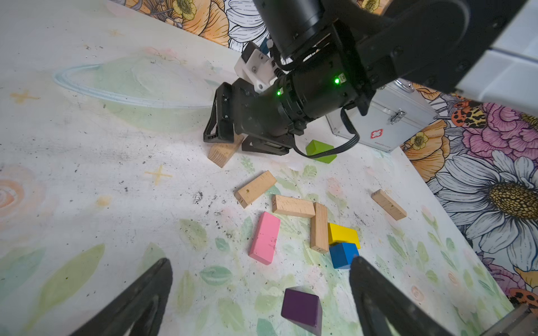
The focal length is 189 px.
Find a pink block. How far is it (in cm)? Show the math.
Location: (265, 238)
Opposite edges: (254, 234), (276, 241)
Apparent size = sqrt((276 - 254)^2 + (241 - 234)^2) = 23 px
True size: about 3.2 cm
Depth = focal length * true size / apparent size = 189 * 3.2 / 23 = 26.3 cm
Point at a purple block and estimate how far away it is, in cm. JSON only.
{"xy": [303, 310], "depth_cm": 22.1}
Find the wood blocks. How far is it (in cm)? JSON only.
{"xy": [293, 206], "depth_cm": 30.9}
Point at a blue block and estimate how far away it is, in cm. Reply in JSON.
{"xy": [343, 256], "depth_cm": 28.2}
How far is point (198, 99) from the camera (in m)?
0.375
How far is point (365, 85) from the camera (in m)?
0.174
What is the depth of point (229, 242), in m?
0.247
